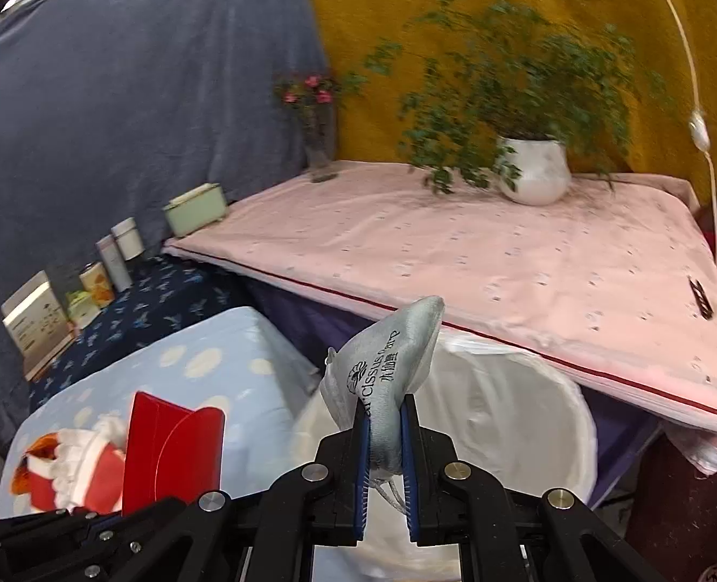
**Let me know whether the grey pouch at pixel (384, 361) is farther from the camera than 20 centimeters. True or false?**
false

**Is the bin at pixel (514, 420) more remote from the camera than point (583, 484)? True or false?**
true

